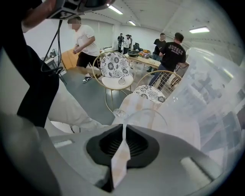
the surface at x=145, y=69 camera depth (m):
2.9
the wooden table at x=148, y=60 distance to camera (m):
1.6
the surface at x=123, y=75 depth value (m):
0.8
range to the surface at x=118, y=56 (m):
0.7
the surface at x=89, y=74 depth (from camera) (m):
1.6
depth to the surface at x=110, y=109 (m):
1.0
